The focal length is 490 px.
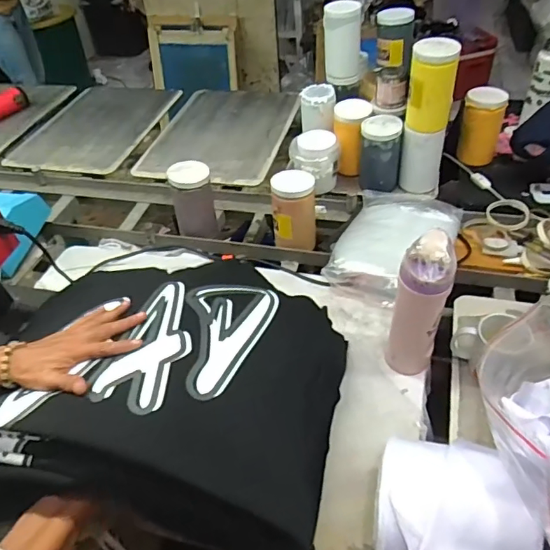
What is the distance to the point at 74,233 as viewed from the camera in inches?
49.37

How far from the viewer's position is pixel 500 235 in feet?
3.525

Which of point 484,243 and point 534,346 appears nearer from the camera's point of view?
point 534,346

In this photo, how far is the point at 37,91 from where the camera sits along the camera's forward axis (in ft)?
5.866

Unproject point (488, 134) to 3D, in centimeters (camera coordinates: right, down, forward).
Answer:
(53.2, -35.0, 121.6)

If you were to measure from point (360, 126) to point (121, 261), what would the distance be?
0.651 m

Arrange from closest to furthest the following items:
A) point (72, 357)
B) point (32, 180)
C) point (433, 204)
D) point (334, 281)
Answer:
point (72, 357) → point (334, 281) → point (433, 204) → point (32, 180)

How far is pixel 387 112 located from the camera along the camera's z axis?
3.896ft

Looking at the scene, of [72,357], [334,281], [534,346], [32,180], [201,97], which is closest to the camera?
[72,357]

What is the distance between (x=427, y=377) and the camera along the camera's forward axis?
2.952 feet

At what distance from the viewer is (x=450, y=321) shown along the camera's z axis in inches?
37.76

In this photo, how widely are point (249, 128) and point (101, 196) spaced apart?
0.501 m

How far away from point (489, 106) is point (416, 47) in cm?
25.5

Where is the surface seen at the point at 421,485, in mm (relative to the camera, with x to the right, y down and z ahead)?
(174, 251, 583)

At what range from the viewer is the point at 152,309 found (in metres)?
0.731

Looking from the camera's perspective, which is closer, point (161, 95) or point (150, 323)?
point (150, 323)

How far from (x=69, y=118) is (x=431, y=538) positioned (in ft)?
5.481

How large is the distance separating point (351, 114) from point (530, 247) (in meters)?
0.510

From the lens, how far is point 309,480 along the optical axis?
69.7 centimetres

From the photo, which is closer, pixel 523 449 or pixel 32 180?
pixel 523 449

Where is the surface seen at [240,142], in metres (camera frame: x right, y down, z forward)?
(-0.105, -0.403, 1.482)

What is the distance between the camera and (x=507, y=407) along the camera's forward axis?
0.590 metres

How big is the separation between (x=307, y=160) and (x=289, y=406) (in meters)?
0.664
